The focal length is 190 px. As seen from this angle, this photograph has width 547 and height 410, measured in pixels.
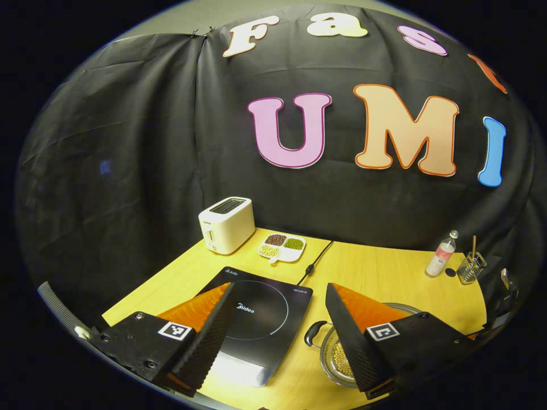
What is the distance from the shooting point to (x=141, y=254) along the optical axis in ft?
1.998

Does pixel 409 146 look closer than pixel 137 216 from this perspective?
Yes

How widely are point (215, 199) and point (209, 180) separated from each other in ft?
0.324

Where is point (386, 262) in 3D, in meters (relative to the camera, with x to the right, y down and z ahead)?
(0.375, 0.217, 0.498)

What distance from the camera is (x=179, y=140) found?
2.212 ft

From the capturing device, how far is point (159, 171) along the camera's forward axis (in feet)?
2.105

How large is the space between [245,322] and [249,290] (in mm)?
104

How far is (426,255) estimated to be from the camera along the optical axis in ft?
1.551

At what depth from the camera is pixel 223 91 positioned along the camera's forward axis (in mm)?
599

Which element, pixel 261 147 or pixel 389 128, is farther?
pixel 261 147

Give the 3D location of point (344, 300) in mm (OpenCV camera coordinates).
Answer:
(50, 78, 107)

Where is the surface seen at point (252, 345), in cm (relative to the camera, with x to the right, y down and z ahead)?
(-4.7, 31.0, 25.3)

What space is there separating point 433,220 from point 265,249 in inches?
24.22

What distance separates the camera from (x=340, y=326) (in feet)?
0.301

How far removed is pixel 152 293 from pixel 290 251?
1.602ft

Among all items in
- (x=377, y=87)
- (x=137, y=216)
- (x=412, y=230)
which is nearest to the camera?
(x=377, y=87)

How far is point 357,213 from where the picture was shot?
0.568 meters

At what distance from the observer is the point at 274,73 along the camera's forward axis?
0.485m

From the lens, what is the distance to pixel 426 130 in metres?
0.353

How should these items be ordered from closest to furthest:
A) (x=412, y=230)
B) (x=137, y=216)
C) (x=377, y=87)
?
(x=377, y=87)
(x=412, y=230)
(x=137, y=216)

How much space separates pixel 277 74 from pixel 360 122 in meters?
0.347

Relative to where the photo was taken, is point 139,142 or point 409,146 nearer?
point 409,146

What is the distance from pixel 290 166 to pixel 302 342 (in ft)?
1.905
